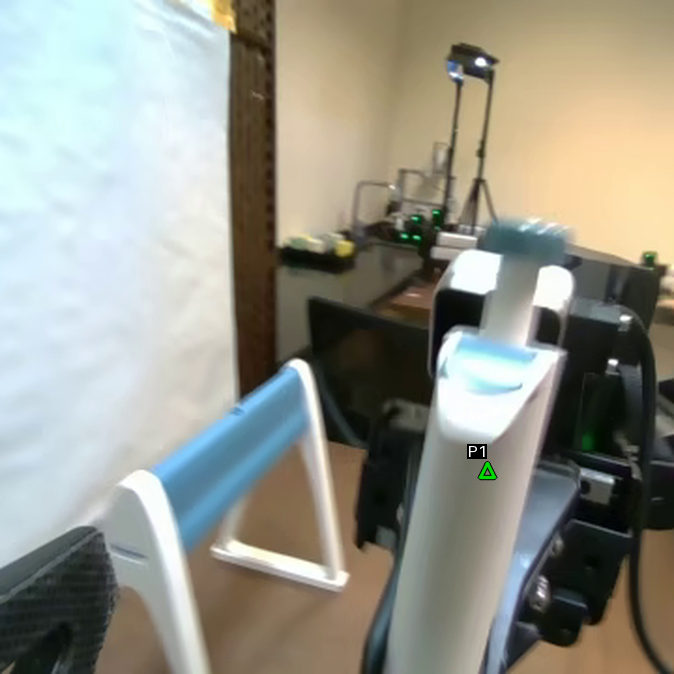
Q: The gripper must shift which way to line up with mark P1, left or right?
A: right
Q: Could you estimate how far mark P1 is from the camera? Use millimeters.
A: 117 millimeters
